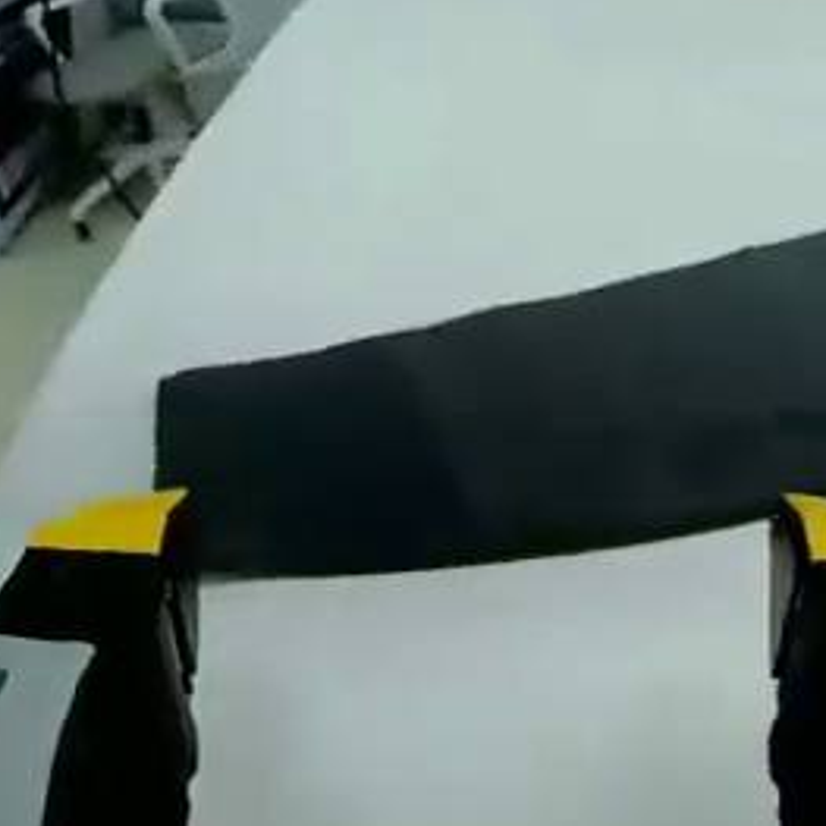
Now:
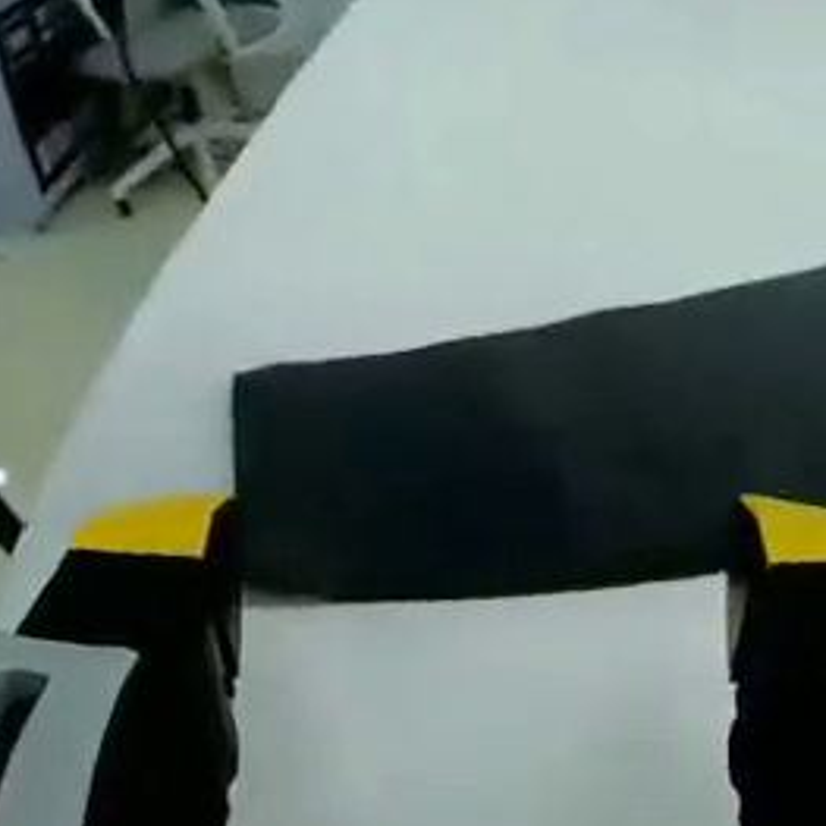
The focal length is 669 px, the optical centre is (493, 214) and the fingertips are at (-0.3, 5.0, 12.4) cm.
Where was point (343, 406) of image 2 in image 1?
[263, 405]
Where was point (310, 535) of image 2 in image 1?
[251, 528]
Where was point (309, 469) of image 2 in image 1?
[228, 464]
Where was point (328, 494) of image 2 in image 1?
[251, 482]
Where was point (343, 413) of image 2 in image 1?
[260, 411]
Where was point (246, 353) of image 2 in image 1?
[174, 359]
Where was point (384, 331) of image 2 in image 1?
[300, 334]
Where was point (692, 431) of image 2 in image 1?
[588, 418]
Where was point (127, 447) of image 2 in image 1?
[63, 454]
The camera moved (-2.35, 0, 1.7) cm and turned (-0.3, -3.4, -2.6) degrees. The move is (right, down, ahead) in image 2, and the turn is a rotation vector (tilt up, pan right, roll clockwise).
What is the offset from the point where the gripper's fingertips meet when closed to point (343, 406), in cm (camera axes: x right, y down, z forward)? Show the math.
Match in image 1: (263, 405)
Lens distortion: too large to triangulate
Depth by eye ≈ 20.4 cm
Right of the camera ≈ -4.8 cm
Down from the camera ≈ 6.1 cm
From the fingertips = (right, down, depth) - fingertips = (-4.8, 6.1, 20.4) - (-0.3, 5.0, 12.4) = (-4.5, 1.1, 8.0) cm
Between the fingers? no
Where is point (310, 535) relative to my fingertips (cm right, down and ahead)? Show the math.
Match in image 1: (251, 528)
Lens distortion: too large to triangulate
Depth by eye ≈ 16.4 cm
Right of the camera ≈ -5.0 cm
Down from the camera ≈ 8.8 cm
From the fingertips = (right, down, depth) - fingertips = (-5.0, 8.8, 16.4) - (-0.3, 5.0, 12.4) = (-4.7, 3.8, 4.0) cm
Between the fingers? no
